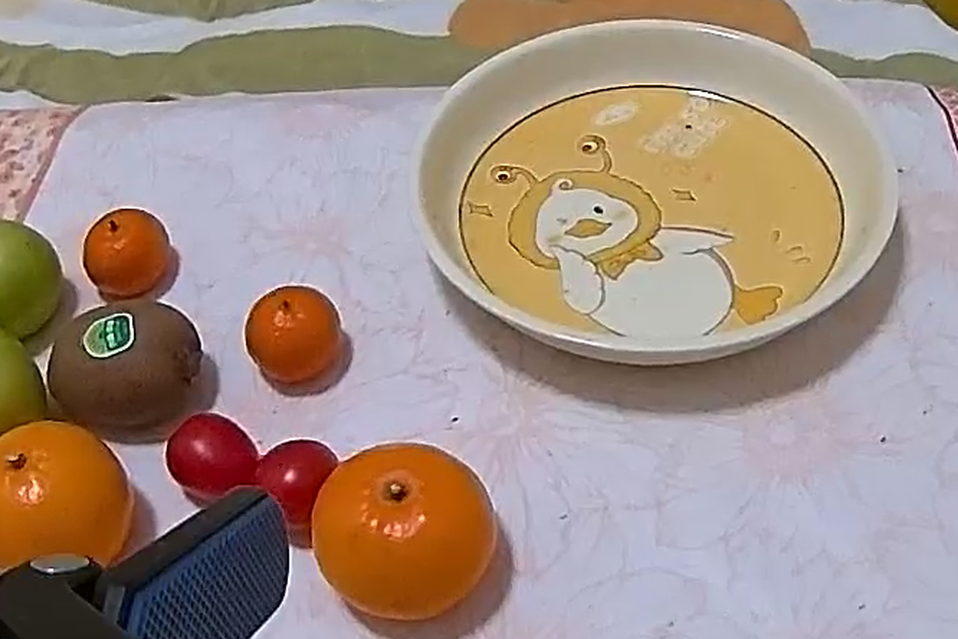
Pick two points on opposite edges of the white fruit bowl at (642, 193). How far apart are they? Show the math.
True size ≈ 19.7 cm
Edges: (413, 192), (896, 192)
Size in the image = 896 - 413 = 483 px
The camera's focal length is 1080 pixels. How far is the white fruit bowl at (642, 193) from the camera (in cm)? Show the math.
Distance = focal length · true size / size in the image = 1080 · 19.7 / 483 = 44.0 cm
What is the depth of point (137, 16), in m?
0.91
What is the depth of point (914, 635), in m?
0.33
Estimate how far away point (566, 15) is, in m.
0.88
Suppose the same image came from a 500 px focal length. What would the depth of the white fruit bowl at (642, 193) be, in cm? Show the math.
Distance = focal length · true size / size in the image = 500 · 19.7 / 483 = 20.4 cm
